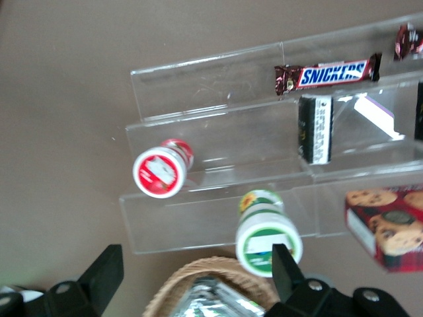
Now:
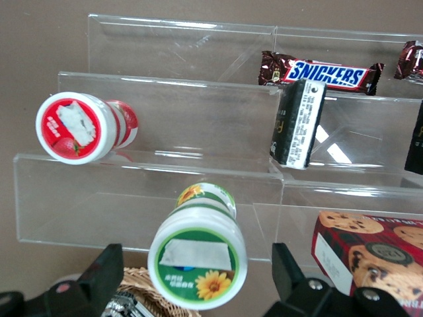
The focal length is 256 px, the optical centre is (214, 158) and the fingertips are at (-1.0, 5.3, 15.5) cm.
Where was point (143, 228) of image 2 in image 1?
[217, 230]
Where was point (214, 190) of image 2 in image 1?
[264, 194]
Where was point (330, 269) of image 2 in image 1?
[360, 234]
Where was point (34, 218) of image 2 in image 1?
[142, 237]
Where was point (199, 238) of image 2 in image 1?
[267, 233]
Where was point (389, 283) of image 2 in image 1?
[398, 239]
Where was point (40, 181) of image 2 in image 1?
[141, 211]
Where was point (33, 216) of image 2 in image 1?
[141, 236]
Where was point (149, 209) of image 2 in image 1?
[219, 215]
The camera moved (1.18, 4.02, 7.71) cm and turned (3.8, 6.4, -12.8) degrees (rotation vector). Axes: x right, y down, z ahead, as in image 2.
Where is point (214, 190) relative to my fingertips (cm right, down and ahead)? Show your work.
Match in image 1: (264, 194)
Lens distortion: small
Without the rotation = (264, 194) rotated by (-3.8, -6.4, 12.8) degrees = (224, 218)
Disparity in y = 218 - 190 = 28 px
Pixels from centre = 218 - 158 = 60 px
Depth = (focal length × move down - pixels from centre × move ahead) / disparity = (256 × 4.02 - 60 × 7.71) / 28 = (1029.12 - 462.6) / 28 = 566.52 / 28 = 20.2 cm
Right of the camera = (x - centre x) × depth / focal length = (214 - 214) × 20.2 / 256 = 0.0 cm
Down from the camera = (y - centre y) × depth / focal length = (190 - 158) × 20.2 / 256 = 2.5 cm
Offset = (right, down, depth) - fingertips = (0.0, 2.5, 20.2) - (-1.0, 5.3, 15.5) = (1.0, -2.8, 4.7) cm
Between the fingers? no
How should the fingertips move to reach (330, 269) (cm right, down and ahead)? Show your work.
Match in image 1: (360, 234)
Lens distortion: small
Without the rotation = (360, 234) rotated by (-3.8, -6.4, 12.8) degrees = (306, 275)
Disparity in x = 306 - 330 = -24 px
Pixels from centre = 306 - 214 = 92 px
Depth = (focal length × move right - pixels from centre × move ahead) / disparity = (256 × 1.18 - 92 × 7.71) / (-24) = (302.08 - 709.32) / (-24) = -407.24 / (-24) = 17.0 cm
Right of the camera ≈ 7.8 cm
Down from the camera ≈ 7.5 cm
Offset = (right, down, depth) - fingertips = (7.8, 7.5, 17.0) - (-1.0, 5.3, 15.5) = (8.8, 2.2, 1.5) cm
Between the fingers? no
